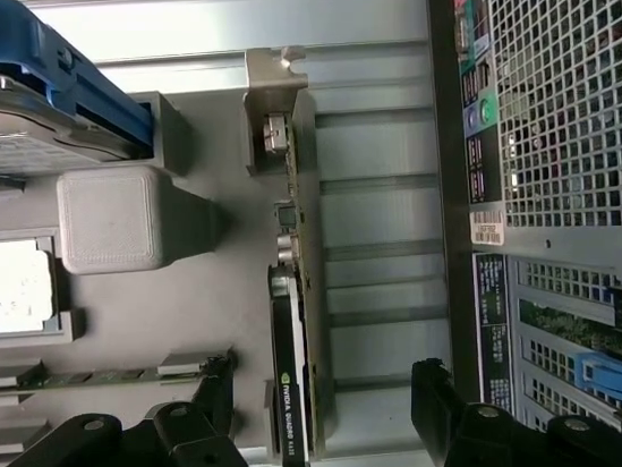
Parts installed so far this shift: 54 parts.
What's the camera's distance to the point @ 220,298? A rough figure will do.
26 centimetres
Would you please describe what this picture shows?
A black gripper is over a grey holder with computer parts, including an upright NVIDIA Quadro graphics card, beside a computer case with metal mesh.
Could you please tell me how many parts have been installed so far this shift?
54 parts
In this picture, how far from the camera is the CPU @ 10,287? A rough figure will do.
24 centimetres
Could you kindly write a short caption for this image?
A robot's view of computer parts set out beside a PC case.
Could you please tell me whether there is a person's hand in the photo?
No, there isn't.
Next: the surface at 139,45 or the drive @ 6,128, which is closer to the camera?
the drive @ 6,128
